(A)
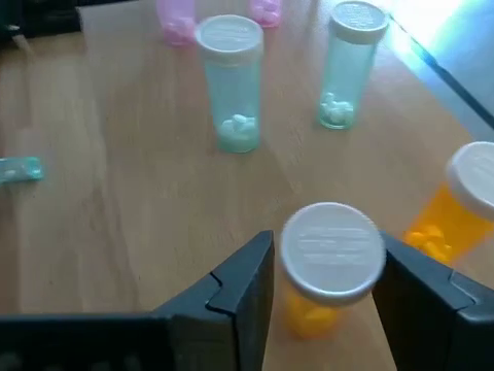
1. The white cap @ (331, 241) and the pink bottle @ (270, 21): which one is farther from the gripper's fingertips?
the pink bottle
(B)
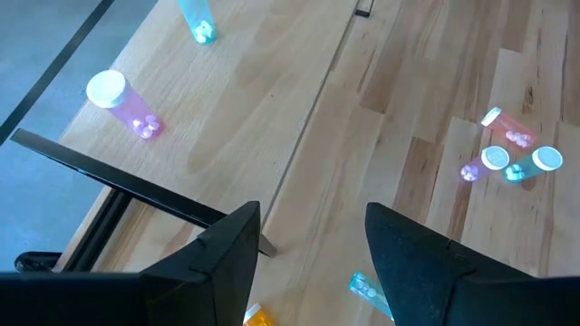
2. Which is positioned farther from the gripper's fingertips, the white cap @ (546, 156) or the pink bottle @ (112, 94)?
the white cap
